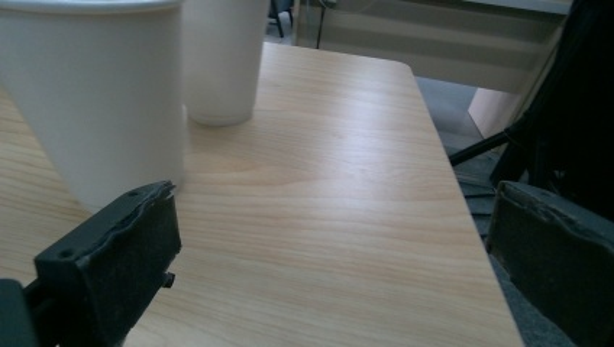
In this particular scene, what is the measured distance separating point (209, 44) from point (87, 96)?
115 mm

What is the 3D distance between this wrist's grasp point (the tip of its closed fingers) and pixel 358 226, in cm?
8.7

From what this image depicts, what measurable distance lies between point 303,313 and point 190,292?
5.3cm

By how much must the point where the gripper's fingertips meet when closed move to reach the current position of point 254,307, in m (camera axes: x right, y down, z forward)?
(-0.032, 0.052, 0.030)

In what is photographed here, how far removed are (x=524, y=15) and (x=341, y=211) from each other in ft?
5.386

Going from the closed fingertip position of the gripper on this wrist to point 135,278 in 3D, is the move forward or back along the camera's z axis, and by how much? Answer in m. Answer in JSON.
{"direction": "back", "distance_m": 0.049}

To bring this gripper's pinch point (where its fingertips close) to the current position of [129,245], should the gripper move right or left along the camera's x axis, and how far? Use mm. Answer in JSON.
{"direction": "left", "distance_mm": 44}

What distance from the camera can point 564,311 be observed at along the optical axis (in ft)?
0.223

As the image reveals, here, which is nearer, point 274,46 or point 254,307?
point 254,307

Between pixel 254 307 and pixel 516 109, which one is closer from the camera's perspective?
pixel 254 307

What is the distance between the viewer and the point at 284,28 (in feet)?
11.592

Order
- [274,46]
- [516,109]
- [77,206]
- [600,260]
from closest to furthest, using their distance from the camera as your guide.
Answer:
[600,260] → [77,206] → [274,46] → [516,109]

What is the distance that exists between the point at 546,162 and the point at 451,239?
1332 mm

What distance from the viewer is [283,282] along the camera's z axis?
0.155 metres

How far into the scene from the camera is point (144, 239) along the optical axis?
67 mm

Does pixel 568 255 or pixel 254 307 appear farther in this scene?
pixel 254 307

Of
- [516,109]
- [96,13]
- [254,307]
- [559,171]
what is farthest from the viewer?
[516,109]

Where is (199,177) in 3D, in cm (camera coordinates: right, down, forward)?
(-7.2, 0.2, 21.4)

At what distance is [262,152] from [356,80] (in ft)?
0.736

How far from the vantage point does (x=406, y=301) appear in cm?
15.4

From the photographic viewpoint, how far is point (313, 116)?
31.1 cm

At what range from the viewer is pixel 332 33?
154.6 centimetres

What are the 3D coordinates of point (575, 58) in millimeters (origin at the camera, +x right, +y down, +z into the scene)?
(914, -392, 1055)

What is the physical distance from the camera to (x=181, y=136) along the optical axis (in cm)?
18.4

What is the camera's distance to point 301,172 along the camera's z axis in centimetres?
23.2

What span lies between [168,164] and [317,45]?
1.562 metres

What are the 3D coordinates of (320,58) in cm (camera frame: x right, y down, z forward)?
(2.4, -17.9, 48.4)
